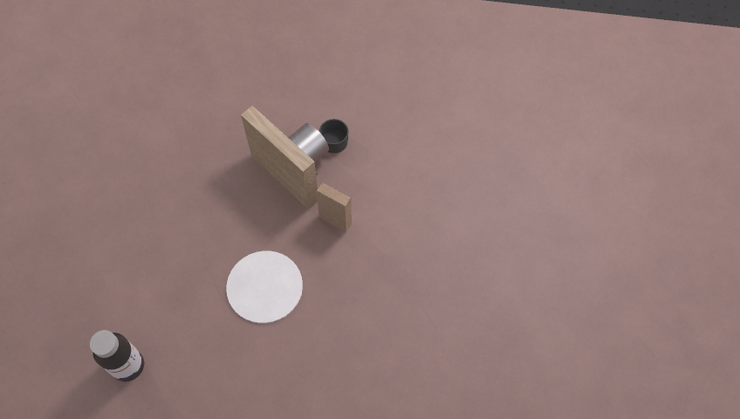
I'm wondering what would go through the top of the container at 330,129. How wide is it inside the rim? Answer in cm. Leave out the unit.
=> 4.0
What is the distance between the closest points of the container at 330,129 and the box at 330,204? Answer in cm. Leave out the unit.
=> 9.2
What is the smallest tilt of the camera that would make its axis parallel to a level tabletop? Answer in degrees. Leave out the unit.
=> 64
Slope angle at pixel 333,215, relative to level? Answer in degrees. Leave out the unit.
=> 90
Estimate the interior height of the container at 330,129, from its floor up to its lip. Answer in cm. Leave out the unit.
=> 2.6
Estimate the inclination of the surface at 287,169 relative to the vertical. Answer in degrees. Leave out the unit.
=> 0
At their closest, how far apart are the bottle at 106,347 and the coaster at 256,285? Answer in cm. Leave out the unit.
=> 13.0
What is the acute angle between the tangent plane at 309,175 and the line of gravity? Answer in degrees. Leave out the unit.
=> 0
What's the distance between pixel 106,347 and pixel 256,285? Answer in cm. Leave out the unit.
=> 22.1
